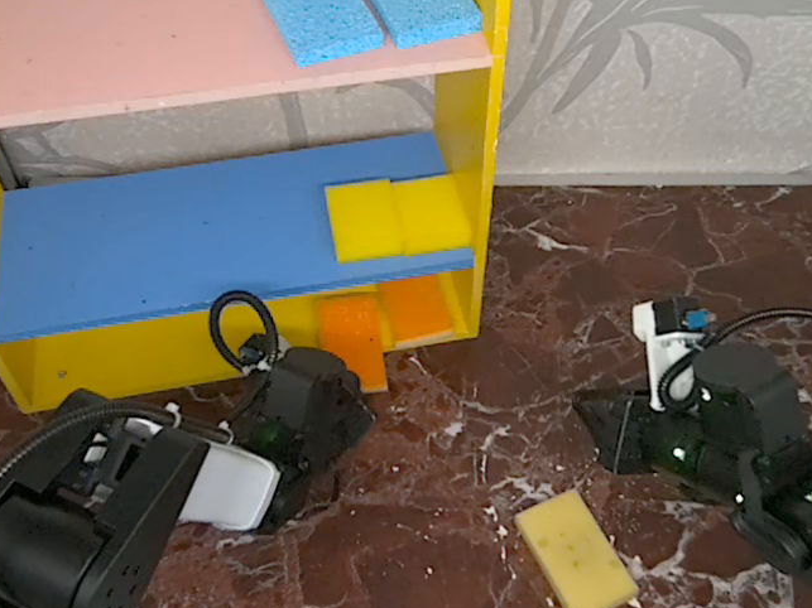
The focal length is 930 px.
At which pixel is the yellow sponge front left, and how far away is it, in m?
(366, 221), 0.969 m
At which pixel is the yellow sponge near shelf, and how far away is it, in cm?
(433, 220), 97.3 cm
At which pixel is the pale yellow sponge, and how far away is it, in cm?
(570, 545), 89.9 cm
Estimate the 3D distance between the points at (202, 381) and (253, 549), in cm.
20.9
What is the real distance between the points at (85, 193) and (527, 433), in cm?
54.9
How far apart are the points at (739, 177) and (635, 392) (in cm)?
61.5
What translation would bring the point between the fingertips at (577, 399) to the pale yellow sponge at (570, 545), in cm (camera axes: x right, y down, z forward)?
0.2, 15.0, 5.4
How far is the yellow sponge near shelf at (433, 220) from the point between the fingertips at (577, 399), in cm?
24.8
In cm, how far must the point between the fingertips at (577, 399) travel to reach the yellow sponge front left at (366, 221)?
28.7
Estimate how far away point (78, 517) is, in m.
0.524
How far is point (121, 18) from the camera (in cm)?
79.9
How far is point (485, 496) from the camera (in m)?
0.957
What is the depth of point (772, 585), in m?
0.897
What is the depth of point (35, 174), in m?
1.267
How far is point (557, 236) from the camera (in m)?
1.187
